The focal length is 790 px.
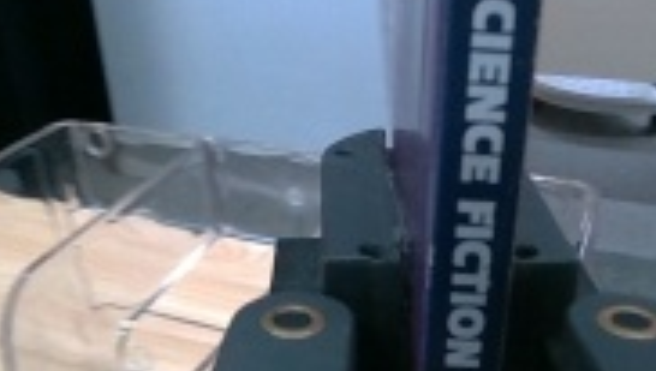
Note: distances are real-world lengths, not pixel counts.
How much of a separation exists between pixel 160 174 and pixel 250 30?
1.378 meters

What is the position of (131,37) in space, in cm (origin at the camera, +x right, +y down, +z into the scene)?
(-45.2, -34.2, 180.4)

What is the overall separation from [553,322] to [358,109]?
1580 mm

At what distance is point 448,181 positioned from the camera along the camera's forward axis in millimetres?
65

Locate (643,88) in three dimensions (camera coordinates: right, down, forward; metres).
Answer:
(0.753, -0.233, 1.841)

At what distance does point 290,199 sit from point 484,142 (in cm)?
25.1

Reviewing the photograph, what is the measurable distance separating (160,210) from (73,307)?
5.3 centimetres

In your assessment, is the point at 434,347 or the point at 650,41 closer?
the point at 434,347

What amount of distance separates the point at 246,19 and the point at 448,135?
1.640 m

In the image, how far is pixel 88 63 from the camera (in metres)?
1.679

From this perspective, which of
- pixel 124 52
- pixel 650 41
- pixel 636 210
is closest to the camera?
pixel 650 41

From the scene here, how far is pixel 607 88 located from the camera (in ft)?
6.145

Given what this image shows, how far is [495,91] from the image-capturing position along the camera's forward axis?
0.061 meters

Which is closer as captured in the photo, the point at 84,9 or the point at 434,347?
the point at 434,347

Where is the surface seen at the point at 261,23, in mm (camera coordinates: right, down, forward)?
(-139, -344, 1648)

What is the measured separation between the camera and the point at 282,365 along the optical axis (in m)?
0.070

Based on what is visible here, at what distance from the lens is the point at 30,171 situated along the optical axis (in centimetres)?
34.2

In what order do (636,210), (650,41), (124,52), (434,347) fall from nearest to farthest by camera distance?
1. (434,347)
2. (650,41)
3. (636,210)
4. (124,52)

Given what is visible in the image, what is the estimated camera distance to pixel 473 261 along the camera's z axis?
69 mm

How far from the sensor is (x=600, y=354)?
69 mm

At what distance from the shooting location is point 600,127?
1.935m
